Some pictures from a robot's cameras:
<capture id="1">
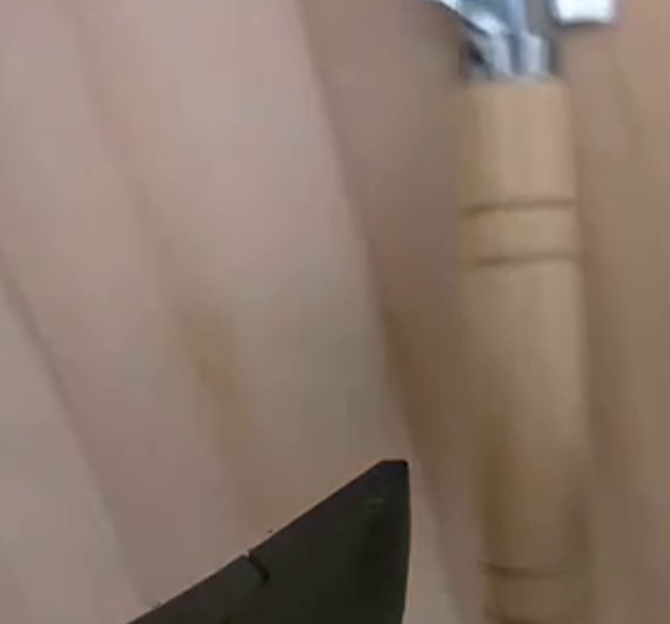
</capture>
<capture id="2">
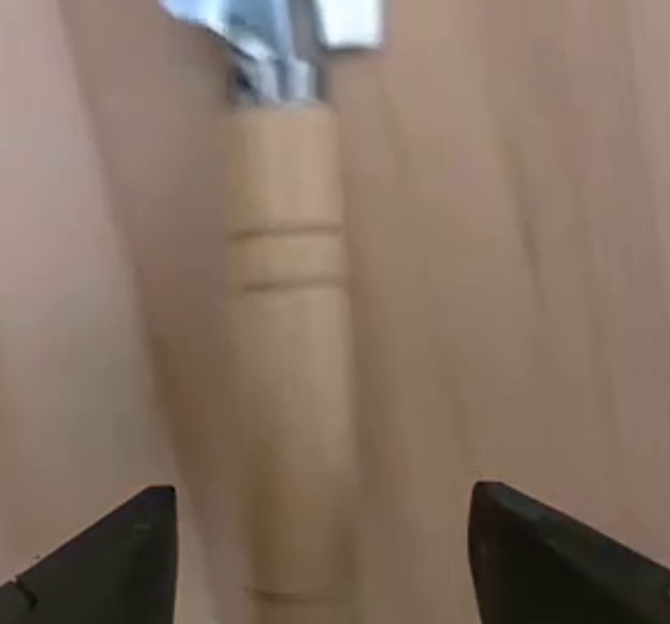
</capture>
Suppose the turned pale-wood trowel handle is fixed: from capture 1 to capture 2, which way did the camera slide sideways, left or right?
Right

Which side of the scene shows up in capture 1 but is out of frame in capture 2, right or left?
Left

